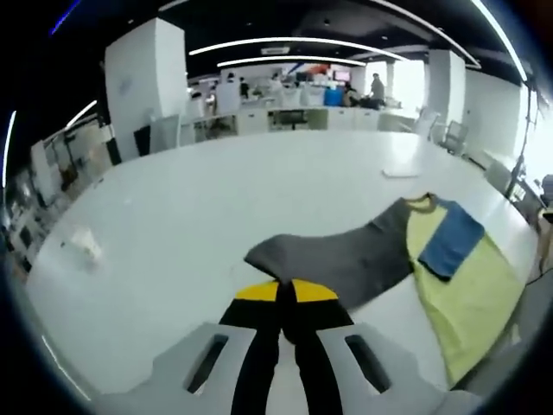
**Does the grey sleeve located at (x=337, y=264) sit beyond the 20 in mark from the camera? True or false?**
false

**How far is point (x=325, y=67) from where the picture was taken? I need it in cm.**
654.8 cm

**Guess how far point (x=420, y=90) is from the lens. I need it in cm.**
385.8 cm

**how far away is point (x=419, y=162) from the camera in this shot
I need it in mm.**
630 mm

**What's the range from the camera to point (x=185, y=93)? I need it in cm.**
238.4 cm

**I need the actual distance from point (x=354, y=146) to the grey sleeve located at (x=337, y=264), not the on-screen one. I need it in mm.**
656 mm

